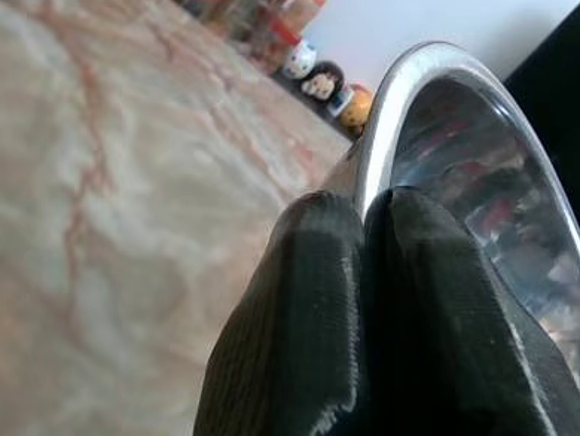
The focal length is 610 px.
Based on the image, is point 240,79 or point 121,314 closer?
point 121,314

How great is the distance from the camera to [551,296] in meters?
0.201

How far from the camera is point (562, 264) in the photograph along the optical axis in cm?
19.9

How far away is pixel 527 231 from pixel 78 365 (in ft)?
0.621

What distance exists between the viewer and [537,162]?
0.193m

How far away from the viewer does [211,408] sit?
2.66 inches

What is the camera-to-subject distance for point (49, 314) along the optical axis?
0.272 meters

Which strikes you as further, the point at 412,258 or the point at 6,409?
the point at 6,409

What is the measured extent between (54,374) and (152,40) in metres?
0.450

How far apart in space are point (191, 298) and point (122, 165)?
111 mm

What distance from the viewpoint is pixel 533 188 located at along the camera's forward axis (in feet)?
0.642

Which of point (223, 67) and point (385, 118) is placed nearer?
point (385, 118)

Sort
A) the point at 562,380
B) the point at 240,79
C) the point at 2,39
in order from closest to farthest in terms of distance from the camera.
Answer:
the point at 562,380, the point at 2,39, the point at 240,79

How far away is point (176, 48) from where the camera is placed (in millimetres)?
661

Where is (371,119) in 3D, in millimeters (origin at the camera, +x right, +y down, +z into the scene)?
(15, -17, 107)

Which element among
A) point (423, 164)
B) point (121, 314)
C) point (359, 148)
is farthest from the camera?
point (121, 314)

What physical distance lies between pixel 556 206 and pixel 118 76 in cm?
39.7

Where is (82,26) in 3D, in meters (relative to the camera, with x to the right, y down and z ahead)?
(-0.181, -0.168, 0.525)

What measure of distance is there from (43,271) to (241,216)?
199mm

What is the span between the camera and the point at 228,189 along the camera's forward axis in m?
0.491

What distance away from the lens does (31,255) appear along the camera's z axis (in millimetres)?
291

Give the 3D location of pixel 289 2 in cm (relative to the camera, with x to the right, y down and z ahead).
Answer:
(-0.2, -51.8, 142.5)

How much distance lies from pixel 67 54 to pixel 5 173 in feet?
0.586
